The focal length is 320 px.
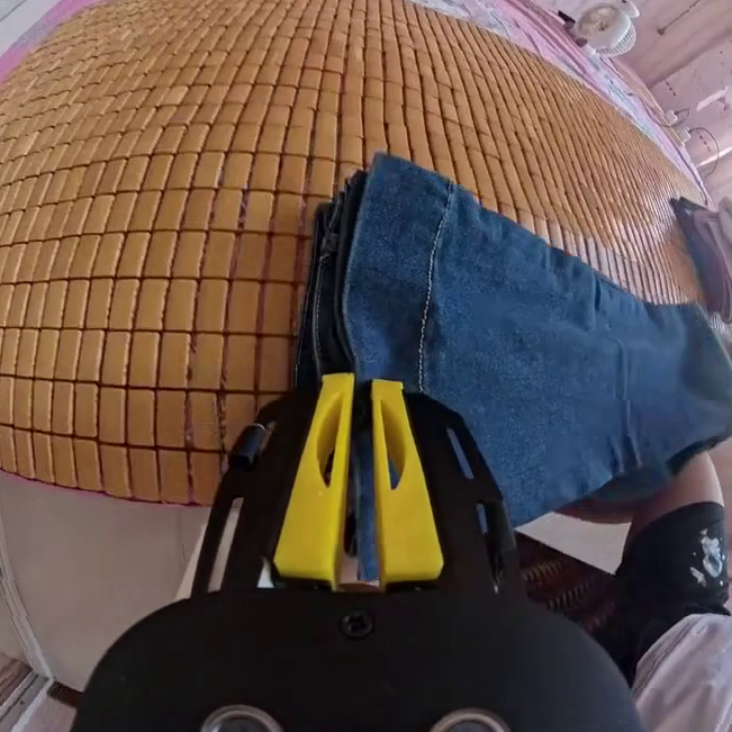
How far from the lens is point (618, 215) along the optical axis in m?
0.357

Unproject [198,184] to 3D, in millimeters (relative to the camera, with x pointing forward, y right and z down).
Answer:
(202, -129, -140)

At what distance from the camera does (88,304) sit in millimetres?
174

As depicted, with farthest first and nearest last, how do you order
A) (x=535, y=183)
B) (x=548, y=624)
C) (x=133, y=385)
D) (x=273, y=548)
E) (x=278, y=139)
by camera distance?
(x=535, y=183)
(x=278, y=139)
(x=133, y=385)
(x=273, y=548)
(x=548, y=624)

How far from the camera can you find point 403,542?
0.064 m

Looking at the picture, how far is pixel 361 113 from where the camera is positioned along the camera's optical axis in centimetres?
25.6

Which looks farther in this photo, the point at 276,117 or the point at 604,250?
the point at 604,250

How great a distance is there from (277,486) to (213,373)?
0.456 feet

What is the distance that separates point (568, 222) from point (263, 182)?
0.330 meters

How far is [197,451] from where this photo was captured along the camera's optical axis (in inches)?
7.15

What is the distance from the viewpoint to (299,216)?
219 mm

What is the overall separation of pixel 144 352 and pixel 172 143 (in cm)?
18.3

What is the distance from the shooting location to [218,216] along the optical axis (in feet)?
0.667

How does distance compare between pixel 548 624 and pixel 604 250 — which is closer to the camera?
pixel 548 624

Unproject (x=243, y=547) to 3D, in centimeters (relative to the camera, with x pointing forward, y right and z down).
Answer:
(6.0, -2.7, 4.0)

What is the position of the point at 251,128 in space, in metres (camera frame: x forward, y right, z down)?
(0.220, -0.099, -0.205)

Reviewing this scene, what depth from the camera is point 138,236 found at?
187 mm

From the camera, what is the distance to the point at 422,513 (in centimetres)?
7.0

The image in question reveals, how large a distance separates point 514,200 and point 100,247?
376mm

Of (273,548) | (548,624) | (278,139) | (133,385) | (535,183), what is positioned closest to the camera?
(548,624)

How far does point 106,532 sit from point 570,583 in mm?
942

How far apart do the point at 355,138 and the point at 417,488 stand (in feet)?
0.944

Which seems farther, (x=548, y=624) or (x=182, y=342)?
(x=182, y=342)
